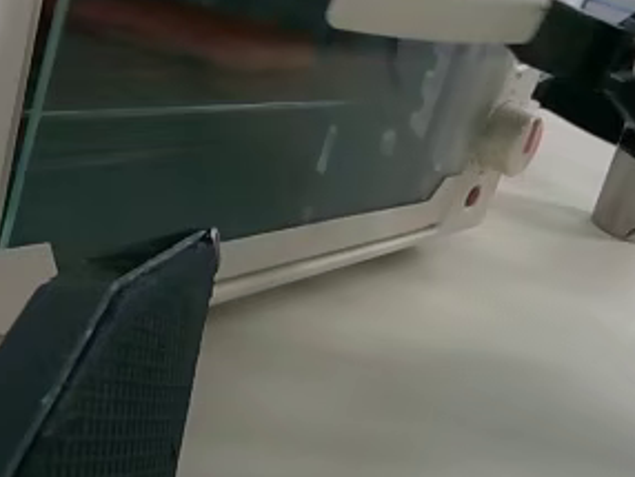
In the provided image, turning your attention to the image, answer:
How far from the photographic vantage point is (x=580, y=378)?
1.305ft

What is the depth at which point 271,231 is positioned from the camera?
0.348 metres

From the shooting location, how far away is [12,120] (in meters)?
0.220

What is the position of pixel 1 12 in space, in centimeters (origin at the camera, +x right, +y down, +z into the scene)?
(-7.0, -5.1, 20.6)

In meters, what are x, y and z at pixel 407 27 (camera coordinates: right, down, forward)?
(0.030, -0.070, 0.287)

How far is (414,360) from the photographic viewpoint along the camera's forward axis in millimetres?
375

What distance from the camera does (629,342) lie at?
17.48 inches

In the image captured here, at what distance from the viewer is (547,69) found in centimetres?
35.1

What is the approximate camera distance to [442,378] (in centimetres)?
36.9

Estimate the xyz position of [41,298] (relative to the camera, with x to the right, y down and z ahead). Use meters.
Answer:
(-0.023, 0.005, 0.080)

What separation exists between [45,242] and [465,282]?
9.93 inches

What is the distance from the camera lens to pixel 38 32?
215 millimetres

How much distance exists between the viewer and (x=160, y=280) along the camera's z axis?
0.280ft

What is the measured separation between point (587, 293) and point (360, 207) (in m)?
0.171
